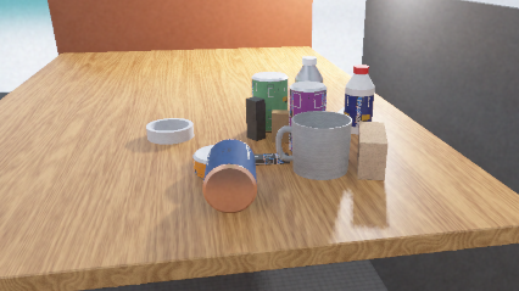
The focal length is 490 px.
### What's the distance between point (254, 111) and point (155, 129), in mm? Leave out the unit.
213

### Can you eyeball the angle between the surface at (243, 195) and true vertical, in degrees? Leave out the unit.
0

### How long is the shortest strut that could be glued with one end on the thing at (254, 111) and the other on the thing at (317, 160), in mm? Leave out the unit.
131

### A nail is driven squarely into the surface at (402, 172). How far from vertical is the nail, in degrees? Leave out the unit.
0

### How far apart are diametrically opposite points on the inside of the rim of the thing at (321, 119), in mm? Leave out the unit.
94

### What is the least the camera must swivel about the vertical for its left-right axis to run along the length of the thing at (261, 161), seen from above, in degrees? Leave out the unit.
5

